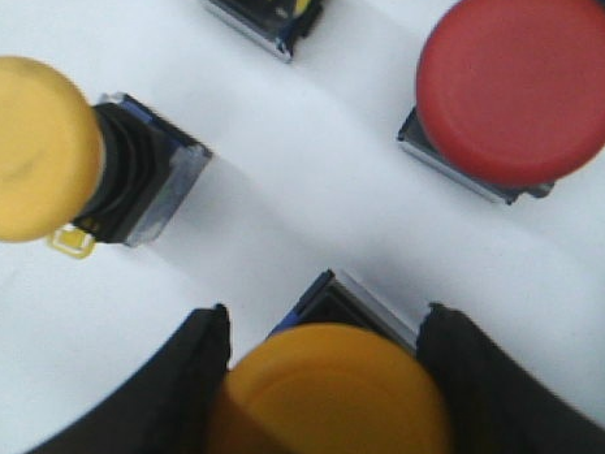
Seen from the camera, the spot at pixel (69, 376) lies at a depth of 0.21 meters.
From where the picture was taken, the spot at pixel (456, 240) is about 0.19 meters away.
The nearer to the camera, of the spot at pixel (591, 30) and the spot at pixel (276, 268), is the spot at pixel (591, 30).
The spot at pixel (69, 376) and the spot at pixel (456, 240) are 0.13 meters apart.
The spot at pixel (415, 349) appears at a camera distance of 0.14 meters.
